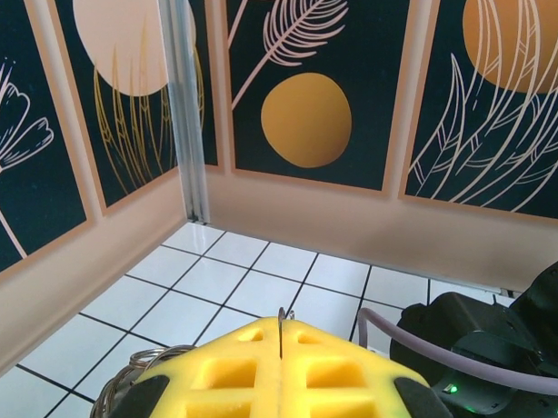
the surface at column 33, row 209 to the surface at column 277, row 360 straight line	534 millimetres
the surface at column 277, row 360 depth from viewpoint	70 millimetres
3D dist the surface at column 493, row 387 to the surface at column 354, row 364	210 millimetres
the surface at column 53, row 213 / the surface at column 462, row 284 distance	679 millimetres
